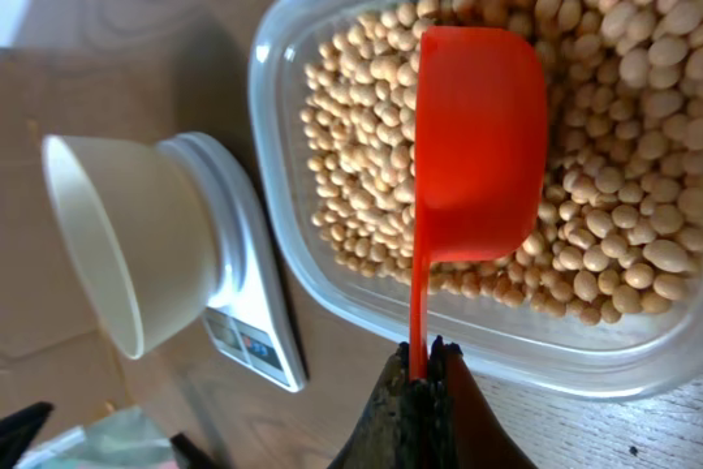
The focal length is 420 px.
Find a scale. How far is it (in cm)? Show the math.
Position in the image: (244, 318)
Edges: (197, 133), (262, 375)
Apparent size = √((262 - 197)² + (375 - 133)²) = 251 px
Real size ≈ 21.8 cm
Depth = focal length · real size / apparent size = 420 · 21.8 / 251 = 36.5 cm
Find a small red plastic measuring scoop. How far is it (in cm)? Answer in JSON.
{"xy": [482, 95], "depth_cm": 10.1}
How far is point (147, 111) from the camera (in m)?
0.429
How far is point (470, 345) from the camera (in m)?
0.131
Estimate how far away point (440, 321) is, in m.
0.142
